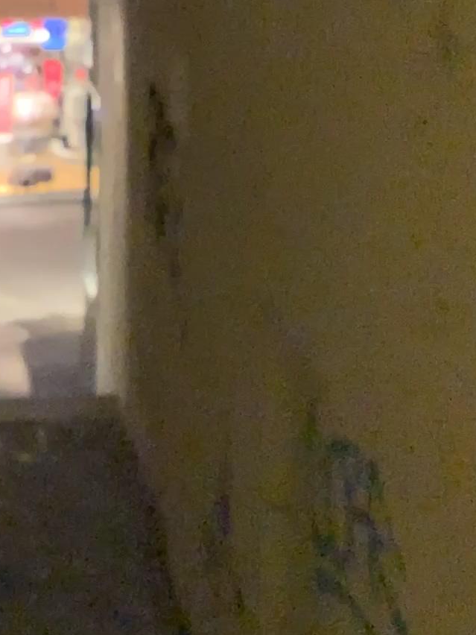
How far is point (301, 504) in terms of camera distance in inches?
101

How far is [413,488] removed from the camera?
1819 millimetres

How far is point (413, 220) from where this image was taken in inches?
68.1

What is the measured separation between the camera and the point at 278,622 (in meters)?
2.82

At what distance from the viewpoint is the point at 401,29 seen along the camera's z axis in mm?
1731

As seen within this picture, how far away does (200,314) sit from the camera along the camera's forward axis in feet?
11.3

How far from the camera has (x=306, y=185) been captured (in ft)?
7.45

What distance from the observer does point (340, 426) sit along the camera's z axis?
219 cm

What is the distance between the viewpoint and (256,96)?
262 cm
